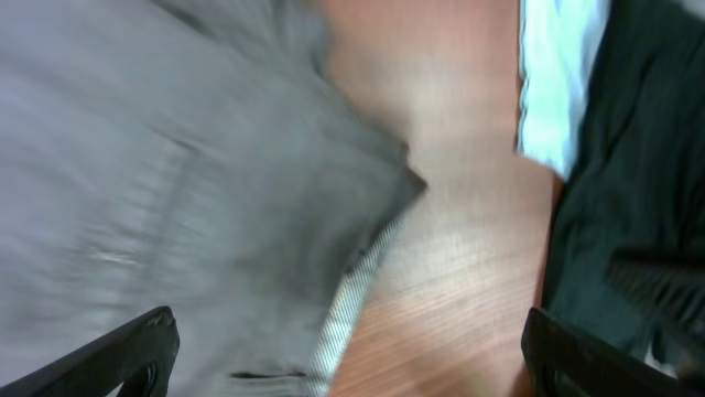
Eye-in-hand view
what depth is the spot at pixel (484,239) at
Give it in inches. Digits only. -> 13.0
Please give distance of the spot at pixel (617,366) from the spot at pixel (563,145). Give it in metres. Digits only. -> 0.330
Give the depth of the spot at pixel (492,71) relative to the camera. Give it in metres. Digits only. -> 0.285
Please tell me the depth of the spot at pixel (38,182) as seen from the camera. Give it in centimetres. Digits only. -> 17.5
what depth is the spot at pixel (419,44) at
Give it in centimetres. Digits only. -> 25.0
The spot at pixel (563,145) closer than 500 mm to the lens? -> Yes
